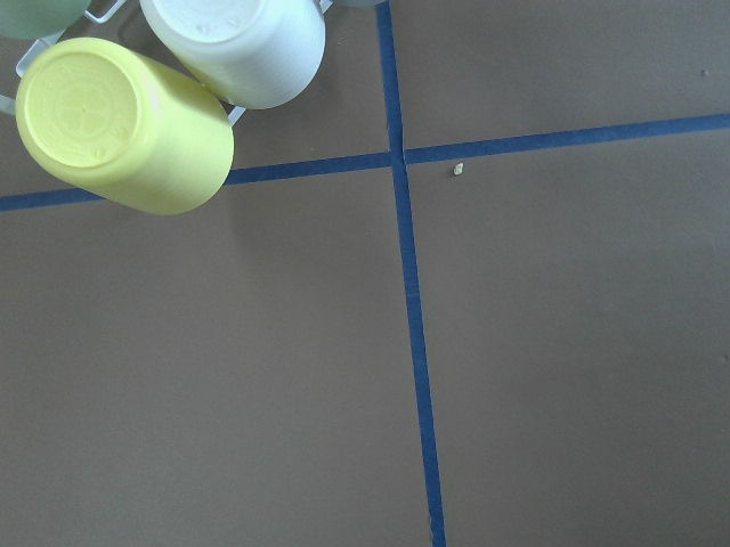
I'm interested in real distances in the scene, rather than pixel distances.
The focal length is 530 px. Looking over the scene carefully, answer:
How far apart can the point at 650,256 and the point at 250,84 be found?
10.95 inches

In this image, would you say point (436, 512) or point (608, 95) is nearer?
point (608, 95)

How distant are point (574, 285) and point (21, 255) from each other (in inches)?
14.90

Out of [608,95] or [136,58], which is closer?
[136,58]

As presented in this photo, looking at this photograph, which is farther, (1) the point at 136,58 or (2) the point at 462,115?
(2) the point at 462,115

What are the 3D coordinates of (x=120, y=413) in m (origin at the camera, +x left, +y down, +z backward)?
(0.172, 0.096, -0.371)

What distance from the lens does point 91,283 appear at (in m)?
0.365

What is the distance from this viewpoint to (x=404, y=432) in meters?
0.367

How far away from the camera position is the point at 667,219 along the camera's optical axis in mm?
352

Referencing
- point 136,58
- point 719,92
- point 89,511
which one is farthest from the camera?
point 89,511

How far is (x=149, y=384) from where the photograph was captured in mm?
369

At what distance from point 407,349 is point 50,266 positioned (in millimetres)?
252

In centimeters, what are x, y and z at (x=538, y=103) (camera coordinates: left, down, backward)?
(-11.4, -11.4, -34.9)

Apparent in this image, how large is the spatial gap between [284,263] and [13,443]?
0.233 metres

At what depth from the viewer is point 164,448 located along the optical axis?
1.220 ft

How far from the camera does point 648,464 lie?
0.364 metres

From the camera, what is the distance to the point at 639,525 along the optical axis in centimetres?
36.7

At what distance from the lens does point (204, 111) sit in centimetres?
25.0

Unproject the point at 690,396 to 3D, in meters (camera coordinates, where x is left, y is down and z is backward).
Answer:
(-0.221, 0.081, -0.360)

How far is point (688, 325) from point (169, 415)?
360 mm

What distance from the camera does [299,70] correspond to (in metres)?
0.253

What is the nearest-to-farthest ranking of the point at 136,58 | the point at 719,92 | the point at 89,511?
the point at 136,58 < the point at 719,92 < the point at 89,511

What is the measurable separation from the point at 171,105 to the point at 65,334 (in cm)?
22.8
